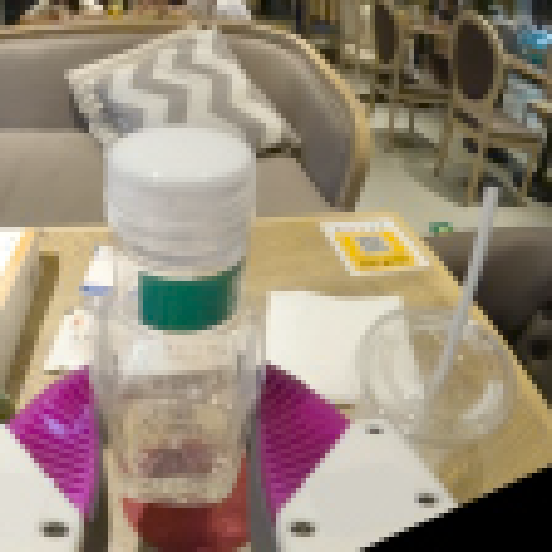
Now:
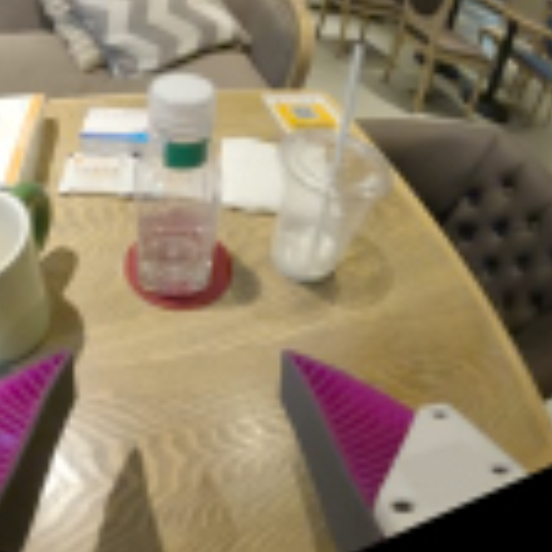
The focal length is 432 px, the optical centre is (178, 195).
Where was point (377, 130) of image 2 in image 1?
[448, 247]
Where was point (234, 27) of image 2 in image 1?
[282, 128]
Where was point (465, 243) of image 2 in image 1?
[537, 363]
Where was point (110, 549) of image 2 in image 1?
out of view
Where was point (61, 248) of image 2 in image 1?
hidden
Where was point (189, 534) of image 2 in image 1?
out of view
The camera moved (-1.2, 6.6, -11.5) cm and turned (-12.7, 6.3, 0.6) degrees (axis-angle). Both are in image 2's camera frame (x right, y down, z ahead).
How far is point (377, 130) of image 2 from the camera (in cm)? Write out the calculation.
Same point in image 1: (448, 247)
Lens distortion: too large to triangulate
Depth by eye ≈ 74.4 cm
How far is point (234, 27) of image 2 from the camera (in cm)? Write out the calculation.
Same point in image 1: (282, 128)
Lens distortion: too large to triangulate
Depth by eye ≈ 117.4 cm
